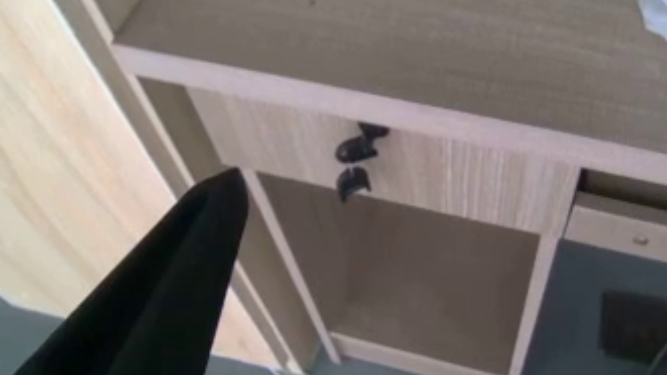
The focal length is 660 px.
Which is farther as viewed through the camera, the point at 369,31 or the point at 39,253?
the point at 39,253

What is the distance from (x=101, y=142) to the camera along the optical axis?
54.3 centimetres

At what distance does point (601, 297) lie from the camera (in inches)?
40.35

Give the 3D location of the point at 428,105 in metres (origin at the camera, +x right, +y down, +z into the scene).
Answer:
(0.056, -0.048, 0.392)

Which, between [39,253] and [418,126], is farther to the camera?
[39,253]

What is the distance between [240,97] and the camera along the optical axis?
1.564 ft

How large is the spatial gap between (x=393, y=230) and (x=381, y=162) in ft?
1.782

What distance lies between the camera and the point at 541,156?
41.6cm

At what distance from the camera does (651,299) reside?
1.010 metres

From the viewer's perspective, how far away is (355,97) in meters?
0.410

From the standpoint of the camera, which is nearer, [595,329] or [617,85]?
[617,85]

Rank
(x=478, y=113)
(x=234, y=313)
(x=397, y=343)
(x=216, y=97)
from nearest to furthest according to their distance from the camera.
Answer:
(x=478, y=113) < (x=216, y=97) < (x=234, y=313) < (x=397, y=343)

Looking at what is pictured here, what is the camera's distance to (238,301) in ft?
2.521

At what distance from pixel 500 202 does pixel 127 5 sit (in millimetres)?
288

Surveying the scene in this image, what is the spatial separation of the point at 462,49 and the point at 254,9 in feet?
0.467

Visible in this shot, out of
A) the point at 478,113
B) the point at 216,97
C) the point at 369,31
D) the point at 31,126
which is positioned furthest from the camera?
the point at 31,126

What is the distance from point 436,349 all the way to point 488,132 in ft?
1.882

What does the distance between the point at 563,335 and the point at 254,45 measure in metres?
0.768

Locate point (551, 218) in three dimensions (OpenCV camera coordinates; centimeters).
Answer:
(16.0, 2.3, 47.2)

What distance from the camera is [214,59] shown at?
0.435 metres

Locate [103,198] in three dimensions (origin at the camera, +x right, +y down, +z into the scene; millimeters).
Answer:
(-206, 11, 638)

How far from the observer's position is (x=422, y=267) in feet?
3.180

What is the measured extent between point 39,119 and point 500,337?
62.9 cm
